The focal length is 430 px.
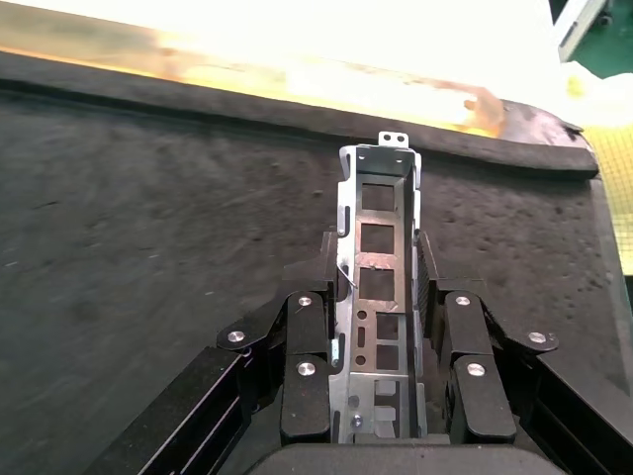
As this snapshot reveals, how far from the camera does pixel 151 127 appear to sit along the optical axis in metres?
0.262

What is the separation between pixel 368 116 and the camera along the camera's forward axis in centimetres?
27.0

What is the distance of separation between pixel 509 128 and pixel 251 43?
190 millimetres

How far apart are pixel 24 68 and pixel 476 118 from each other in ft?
0.918

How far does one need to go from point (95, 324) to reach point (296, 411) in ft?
0.514

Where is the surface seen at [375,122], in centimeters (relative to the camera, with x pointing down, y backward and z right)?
(-7.2, -26.9, 3.7)

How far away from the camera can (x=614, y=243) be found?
25.1cm

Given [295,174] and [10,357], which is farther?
[295,174]

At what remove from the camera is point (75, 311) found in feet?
0.681

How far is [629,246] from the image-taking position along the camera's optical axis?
1.084ft

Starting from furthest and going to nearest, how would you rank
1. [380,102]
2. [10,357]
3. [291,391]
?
[380,102]
[10,357]
[291,391]

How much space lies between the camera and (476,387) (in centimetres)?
8.5

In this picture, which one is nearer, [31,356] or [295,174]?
[31,356]

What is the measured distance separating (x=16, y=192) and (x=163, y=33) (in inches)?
5.57

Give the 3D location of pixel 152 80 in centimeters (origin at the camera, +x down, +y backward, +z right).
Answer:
(-9.5, -27.2, -9.9)

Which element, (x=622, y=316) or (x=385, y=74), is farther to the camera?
(x=385, y=74)

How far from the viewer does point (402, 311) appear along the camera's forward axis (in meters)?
0.152

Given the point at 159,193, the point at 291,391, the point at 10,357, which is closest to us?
the point at 291,391

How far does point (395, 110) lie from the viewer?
282 mm

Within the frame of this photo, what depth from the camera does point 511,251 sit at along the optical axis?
9.47 inches

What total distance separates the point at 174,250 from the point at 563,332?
0.685 feet

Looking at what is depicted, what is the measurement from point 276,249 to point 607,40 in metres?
2.180

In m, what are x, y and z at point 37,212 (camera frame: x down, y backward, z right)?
(-0.013, -0.230, -0.140)
